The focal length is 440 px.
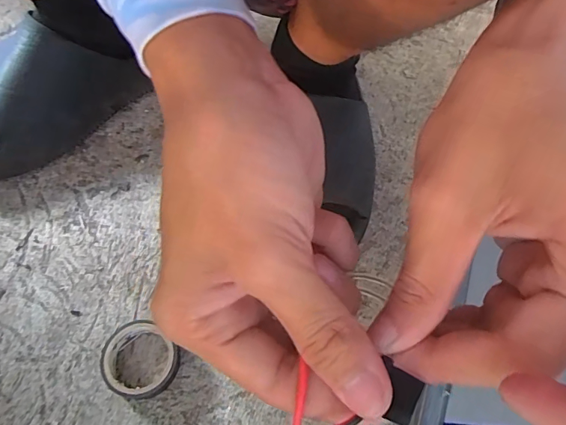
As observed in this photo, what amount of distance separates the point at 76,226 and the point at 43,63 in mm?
144

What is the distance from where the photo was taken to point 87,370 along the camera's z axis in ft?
1.056

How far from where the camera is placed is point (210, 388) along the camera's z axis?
1.050ft

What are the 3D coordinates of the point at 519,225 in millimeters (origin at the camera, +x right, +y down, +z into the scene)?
(66, 4, 122)

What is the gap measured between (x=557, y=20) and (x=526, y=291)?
9.3 cm

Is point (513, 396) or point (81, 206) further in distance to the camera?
point (81, 206)

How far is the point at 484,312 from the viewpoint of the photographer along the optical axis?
155 mm

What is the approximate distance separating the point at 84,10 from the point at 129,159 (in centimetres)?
13.1

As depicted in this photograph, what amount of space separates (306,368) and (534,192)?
0.086m

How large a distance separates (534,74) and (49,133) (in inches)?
14.96

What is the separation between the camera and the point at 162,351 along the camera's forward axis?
13.00 inches

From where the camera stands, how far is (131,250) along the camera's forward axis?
0.370m

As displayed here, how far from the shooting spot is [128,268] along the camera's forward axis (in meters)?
0.362

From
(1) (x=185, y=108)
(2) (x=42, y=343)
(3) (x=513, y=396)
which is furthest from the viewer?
(2) (x=42, y=343)

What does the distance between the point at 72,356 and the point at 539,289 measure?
0.317 metres

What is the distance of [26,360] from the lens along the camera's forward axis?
0.324 meters

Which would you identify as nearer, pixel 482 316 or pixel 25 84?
pixel 482 316

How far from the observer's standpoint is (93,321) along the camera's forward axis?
0.340 m

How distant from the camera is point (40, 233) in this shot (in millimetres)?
371

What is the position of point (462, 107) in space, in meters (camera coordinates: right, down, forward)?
(0.057, -0.034, 0.139)

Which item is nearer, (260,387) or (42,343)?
(260,387)

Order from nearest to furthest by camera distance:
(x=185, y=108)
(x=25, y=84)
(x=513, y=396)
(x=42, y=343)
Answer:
(x=513, y=396) < (x=185, y=108) < (x=42, y=343) < (x=25, y=84)

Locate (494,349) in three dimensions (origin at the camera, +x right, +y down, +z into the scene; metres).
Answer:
(0.061, 0.040, 0.126)
